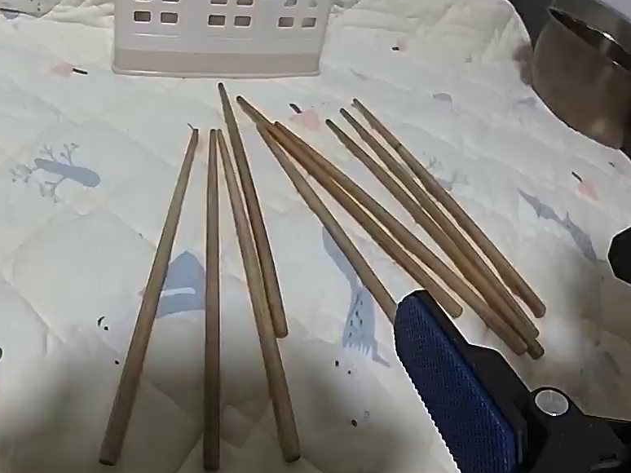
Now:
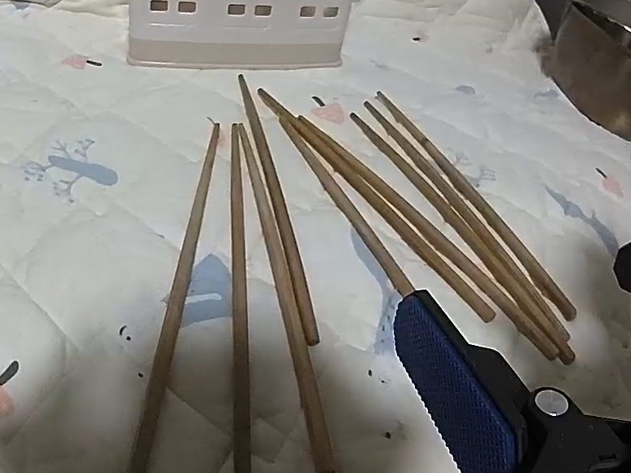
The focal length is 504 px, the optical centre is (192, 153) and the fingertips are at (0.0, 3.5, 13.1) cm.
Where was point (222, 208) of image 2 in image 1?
[199, 209]
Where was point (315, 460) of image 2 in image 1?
[282, 445]
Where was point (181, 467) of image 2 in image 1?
[153, 449]
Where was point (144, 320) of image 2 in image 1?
[122, 313]
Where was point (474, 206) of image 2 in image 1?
[446, 209]
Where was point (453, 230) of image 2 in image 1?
[424, 231]
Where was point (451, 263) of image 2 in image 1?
[421, 263]
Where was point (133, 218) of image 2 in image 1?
[114, 217]
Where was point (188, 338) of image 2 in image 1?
[162, 329]
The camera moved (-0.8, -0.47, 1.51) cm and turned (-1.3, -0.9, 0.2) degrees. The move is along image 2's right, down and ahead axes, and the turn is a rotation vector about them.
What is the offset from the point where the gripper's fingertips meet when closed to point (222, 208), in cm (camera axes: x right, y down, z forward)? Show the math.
In image 1: (199, 209)
Lens distortion: small
With the camera's turn undone = (199, 209) rotated by (1.3, 0.9, -0.2) degrees = (207, 197)
Disparity in x = 207 - 222 = -15 px
Pixels from centre = 207 - 192 = 15 px
Depth = (focal length · move right - pixels from centre · move ahead) / disparity = (504 · (-0.8) - 15 · 1.51) / (-15) = (-403.2 - 22.65) / (-15) = -425.85 / (-15) = 28.4 cm
Right of the camera = (x - centre x) · depth / focal length = (222 - 192) · 28.4 / 504 = 1.7 cm
Down from the camera = (y - centre y) · depth / focal length = (208 - 153) · 28.4 / 504 = 3.1 cm
Offset = (right, down, depth) - fingertips = (1.7, 3.1, 28.4) - (0.0, 3.5, 13.1) = (1.7, -0.4, 15.3) cm
Would the fingertips close on that exact spot? no
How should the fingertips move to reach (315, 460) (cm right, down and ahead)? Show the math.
In image 1: (282, 445)
Lens distortion: too large to triangulate
Depth ≈ 17.2 cm
Right of the camera ≈ 5.0 cm
Down from the camera ≈ 12.4 cm
Offset = (right, down, depth) - fingertips = (5.0, 12.4, 17.2) - (0.0, 3.5, 13.1) = (5.0, 8.9, 4.1) cm
Would the fingertips close on that exact spot? no
